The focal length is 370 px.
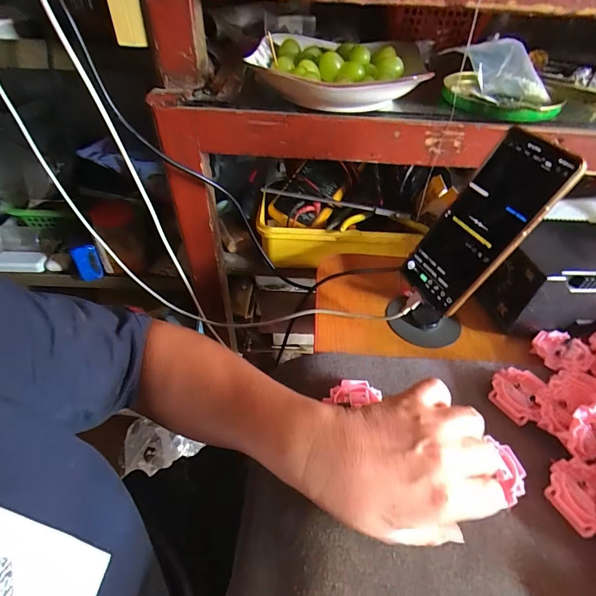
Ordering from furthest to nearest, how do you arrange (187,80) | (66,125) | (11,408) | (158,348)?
1. (66,125)
2. (187,80)
3. (158,348)
4. (11,408)

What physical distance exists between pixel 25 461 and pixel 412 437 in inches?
9.14

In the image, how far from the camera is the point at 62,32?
0.351 meters

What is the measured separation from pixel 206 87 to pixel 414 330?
350mm

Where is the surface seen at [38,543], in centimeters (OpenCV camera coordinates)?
(-15.0, 14.2, 21.3)

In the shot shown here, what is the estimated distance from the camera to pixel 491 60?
1.391 ft

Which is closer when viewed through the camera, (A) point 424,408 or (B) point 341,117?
(A) point 424,408

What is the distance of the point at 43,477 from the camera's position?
222 millimetres

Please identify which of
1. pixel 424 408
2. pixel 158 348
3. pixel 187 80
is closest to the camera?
pixel 424 408

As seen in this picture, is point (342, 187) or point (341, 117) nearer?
point (341, 117)

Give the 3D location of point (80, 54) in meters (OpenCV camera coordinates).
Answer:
(-0.205, -0.230, 0.349)

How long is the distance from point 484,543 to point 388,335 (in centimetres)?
19.8

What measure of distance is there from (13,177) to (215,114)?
0.589 meters

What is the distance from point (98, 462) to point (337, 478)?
0.579 feet

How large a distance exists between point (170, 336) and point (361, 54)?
0.376 m

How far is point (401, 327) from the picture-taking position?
1.362 ft

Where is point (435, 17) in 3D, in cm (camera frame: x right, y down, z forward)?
(22.6, -46.0, 60.6)

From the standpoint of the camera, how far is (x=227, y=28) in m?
0.522

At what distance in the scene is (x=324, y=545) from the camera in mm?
260

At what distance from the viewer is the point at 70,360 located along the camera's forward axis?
0.845 ft

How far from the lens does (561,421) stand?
315 mm

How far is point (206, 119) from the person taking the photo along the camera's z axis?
40.0 centimetres

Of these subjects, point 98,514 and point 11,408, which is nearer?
point 11,408
